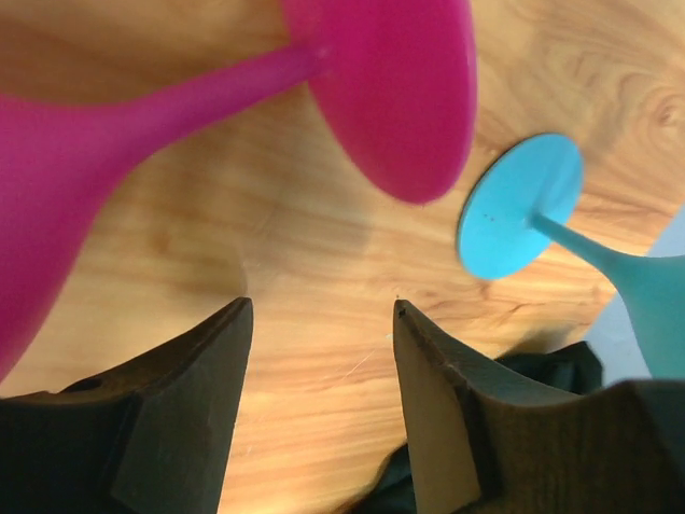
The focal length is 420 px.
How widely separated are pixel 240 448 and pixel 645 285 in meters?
0.18

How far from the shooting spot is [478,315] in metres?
0.23

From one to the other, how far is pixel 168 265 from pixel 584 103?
0.18 metres

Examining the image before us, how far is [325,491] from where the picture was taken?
0.27 meters

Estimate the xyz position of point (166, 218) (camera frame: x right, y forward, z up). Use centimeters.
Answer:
(-5.4, 12.7, 1.2)

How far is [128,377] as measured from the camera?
0.08 m

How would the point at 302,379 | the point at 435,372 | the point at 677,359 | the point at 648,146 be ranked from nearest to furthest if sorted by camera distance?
the point at 435,372
the point at 677,359
the point at 302,379
the point at 648,146

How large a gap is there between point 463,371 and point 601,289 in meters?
0.25

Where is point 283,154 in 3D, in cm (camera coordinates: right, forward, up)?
(-1.9, 13.3, 3.3)

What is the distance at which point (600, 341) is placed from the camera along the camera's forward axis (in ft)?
1.16

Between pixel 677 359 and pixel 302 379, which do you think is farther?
pixel 302 379

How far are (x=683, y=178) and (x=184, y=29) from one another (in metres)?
0.29

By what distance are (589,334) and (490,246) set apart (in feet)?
0.70

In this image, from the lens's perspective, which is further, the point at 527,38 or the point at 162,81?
the point at 527,38

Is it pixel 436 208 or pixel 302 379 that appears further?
pixel 302 379

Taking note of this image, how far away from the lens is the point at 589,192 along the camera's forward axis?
216mm

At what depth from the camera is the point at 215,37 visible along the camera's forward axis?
10.7 cm

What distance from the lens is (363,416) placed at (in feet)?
0.78

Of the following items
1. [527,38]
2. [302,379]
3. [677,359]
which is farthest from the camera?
[302,379]

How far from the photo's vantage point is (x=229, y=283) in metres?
0.15

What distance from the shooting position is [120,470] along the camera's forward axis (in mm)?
62

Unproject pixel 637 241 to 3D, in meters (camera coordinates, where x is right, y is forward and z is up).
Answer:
(0.190, 0.268, 0.010)

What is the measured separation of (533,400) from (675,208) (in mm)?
282
